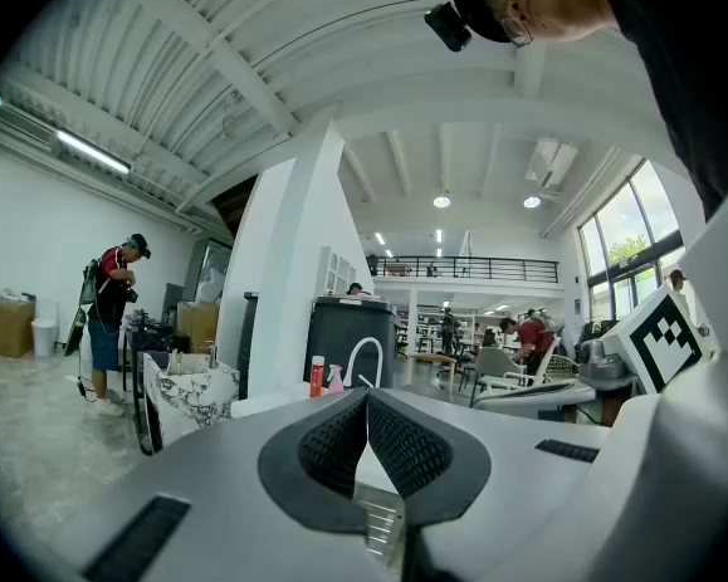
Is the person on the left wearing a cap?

Yes, a dark cap.

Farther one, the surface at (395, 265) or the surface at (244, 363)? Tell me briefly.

the surface at (395, 265)

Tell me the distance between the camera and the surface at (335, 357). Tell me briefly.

Maybe 1.11 m.

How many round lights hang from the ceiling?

There are two round ceiling lights.

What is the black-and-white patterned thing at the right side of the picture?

It is a square fiducial marker on a white block.

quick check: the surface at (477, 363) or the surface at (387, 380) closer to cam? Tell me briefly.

Pretty sure it's the surface at (387, 380).

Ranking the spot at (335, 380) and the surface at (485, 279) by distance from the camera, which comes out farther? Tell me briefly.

It's the surface at (485, 279).

